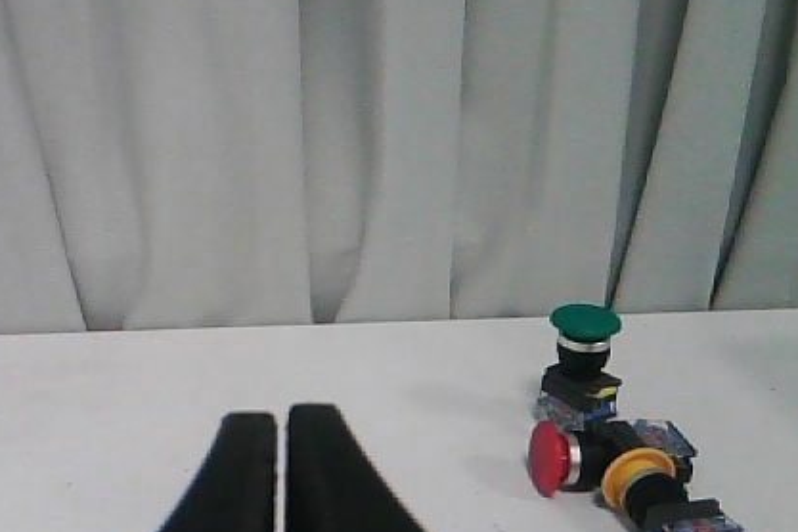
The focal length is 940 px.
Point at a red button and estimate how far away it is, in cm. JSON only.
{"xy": [548, 446], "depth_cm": 50.1}
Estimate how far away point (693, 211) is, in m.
0.68
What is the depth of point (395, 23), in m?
0.60
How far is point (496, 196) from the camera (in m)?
0.69
